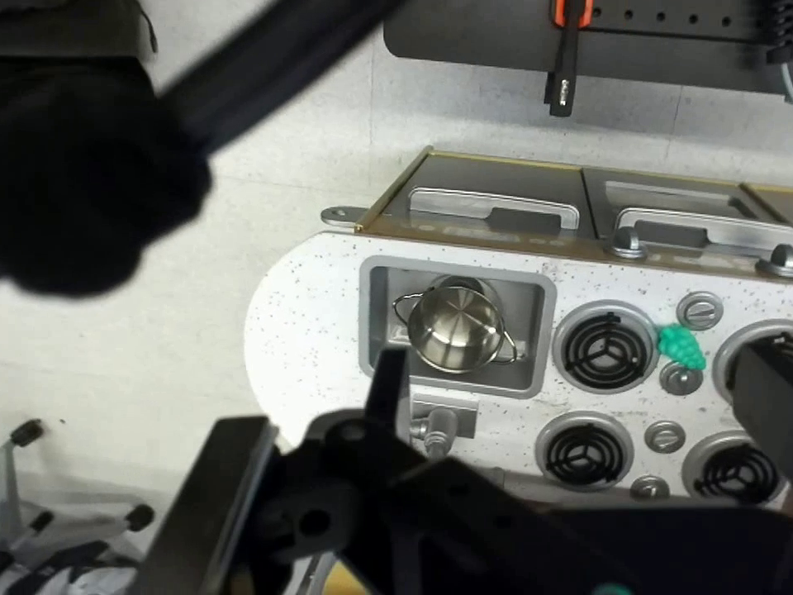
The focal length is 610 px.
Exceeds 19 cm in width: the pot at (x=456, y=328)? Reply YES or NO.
NO
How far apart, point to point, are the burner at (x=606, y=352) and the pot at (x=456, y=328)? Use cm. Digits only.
20.5
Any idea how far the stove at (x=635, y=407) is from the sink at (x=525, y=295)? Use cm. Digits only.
21.3
